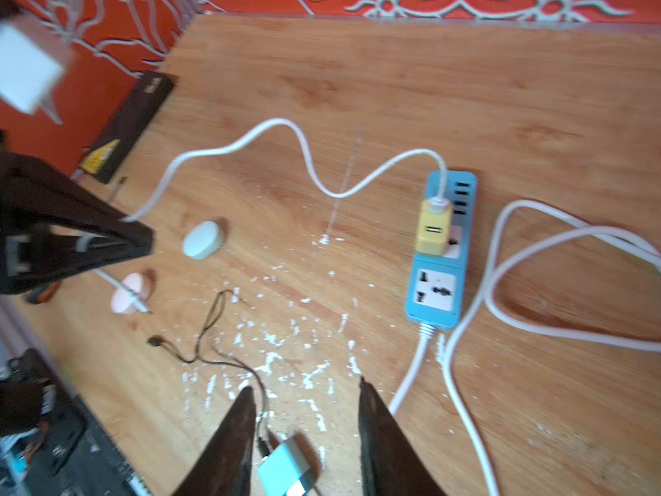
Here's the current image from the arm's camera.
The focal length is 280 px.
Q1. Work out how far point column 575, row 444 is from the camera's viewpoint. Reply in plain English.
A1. Looking through the camera, point column 575, row 444 is about 25 centimetres away.

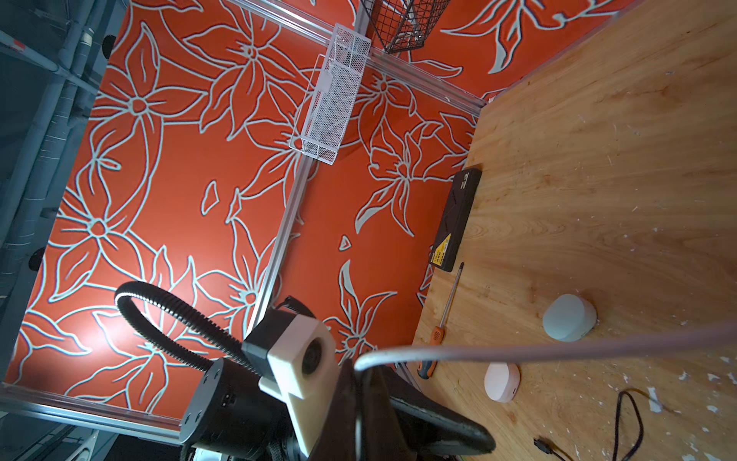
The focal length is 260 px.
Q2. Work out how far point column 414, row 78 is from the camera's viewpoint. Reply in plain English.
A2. Looking through the camera, point column 414, row 78 is about 73 centimetres away.

